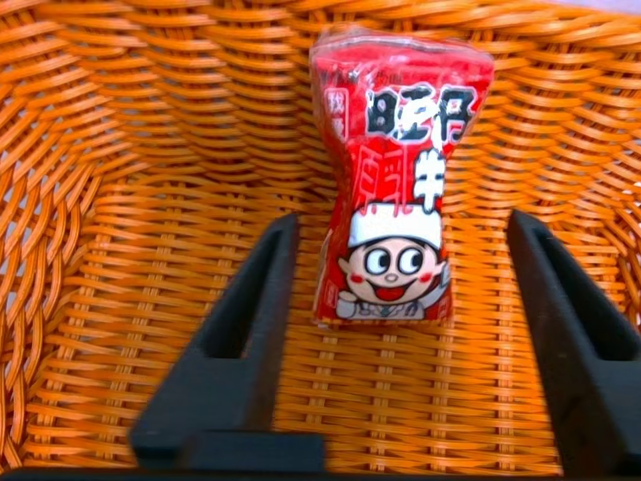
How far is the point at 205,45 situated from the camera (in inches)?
5.47

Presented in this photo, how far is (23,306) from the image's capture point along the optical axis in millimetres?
168

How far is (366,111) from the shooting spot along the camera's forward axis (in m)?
0.116

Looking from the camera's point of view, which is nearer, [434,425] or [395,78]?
[395,78]

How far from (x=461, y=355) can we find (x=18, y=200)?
174mm

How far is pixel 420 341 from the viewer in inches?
6.74

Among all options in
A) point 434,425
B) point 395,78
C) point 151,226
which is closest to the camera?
point 395,78

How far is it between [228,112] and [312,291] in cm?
7.6

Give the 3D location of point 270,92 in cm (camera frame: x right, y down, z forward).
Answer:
(-1.6, -5.0, 14.9)

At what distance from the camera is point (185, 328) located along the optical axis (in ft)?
0.574

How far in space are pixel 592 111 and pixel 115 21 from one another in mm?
156

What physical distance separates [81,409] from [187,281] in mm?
58

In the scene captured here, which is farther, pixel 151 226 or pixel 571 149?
pixel 151 226

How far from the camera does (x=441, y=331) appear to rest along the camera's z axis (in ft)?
0.565

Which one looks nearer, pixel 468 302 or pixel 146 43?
pixel 146 43

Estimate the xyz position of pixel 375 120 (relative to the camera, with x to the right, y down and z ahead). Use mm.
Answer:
(15, -32, 116)

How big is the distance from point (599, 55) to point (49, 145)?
0.630ft

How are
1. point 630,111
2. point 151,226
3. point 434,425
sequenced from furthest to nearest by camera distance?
point 151,226, point 434,425, point 630,111

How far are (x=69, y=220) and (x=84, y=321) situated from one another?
0.041 meters

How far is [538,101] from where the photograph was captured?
137mm

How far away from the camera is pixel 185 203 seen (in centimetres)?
19.2

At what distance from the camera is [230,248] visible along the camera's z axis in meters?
0.185

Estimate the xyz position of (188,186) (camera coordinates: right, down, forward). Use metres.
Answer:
(-0.057, -0.024, 0.196)
